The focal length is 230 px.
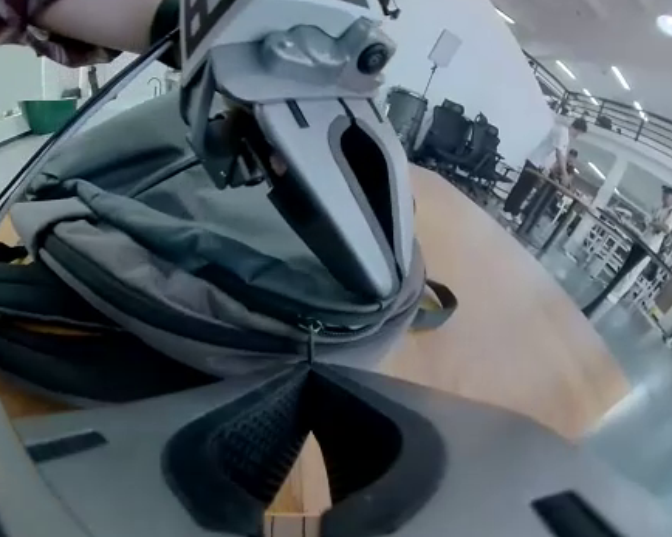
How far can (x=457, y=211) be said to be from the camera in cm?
60.2

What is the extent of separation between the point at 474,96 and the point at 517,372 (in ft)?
14.556

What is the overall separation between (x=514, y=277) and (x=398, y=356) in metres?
0.353

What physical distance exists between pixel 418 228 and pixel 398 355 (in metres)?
0.287

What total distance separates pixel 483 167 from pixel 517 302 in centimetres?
362.3

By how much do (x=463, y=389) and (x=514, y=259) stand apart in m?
0.422

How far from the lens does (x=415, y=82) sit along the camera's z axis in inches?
105.42

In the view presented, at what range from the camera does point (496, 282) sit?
364 millimetres

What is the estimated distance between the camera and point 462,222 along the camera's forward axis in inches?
21.40

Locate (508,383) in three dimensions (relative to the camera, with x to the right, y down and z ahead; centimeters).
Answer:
(18.6, 12.3, 21.1)

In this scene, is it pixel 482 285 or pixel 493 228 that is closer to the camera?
pixel 482 285

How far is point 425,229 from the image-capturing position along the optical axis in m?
0.432

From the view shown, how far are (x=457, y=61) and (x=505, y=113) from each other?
1.417 metres

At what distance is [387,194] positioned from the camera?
0.122 m

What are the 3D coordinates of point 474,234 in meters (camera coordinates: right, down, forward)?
(0.322, -0.075, 0.503)

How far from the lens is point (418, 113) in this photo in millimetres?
2784

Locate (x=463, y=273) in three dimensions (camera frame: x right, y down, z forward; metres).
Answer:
(0.202, 0.009, 0.351)

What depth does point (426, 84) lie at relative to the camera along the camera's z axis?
2.713 meters

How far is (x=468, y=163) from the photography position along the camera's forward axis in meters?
2.900
